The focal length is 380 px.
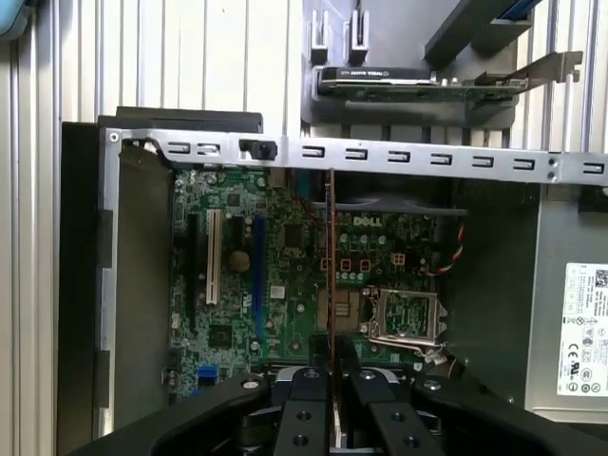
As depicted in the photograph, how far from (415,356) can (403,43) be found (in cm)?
29.9

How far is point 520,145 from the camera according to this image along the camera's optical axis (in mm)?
365

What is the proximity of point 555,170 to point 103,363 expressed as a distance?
262mm

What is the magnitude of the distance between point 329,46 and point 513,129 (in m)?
0.196

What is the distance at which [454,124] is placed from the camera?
14.28 inches

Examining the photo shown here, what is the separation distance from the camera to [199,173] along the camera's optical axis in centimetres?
34.8

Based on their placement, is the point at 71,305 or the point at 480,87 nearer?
the point at 71,305

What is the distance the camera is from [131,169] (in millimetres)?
269

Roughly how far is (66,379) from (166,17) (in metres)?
0.321

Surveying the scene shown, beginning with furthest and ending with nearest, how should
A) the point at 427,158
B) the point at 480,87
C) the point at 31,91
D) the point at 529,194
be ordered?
the point at 31,91 → the point at 480,87 → the point at 529,194 → the point at 427,158

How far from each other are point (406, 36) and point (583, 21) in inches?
6.93

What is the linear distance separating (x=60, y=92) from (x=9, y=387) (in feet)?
0.955

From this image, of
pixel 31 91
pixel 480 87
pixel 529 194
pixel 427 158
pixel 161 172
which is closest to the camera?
pixel 427 158

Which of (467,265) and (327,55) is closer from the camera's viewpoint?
(467,265)

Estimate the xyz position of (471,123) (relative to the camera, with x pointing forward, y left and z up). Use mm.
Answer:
(362, -162, 106)

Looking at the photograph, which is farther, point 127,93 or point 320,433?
point 127,93

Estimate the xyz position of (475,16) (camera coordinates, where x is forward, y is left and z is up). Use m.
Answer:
(0.276, -0.127, 0.160)

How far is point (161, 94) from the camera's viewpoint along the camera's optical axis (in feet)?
1.165

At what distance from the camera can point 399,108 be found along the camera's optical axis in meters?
0.360

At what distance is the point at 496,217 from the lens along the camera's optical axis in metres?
0.258

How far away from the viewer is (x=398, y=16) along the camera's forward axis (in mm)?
350

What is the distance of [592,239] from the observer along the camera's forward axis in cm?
21.2

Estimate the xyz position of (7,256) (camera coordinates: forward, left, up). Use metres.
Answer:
(0.360, 0.289, -0.023)
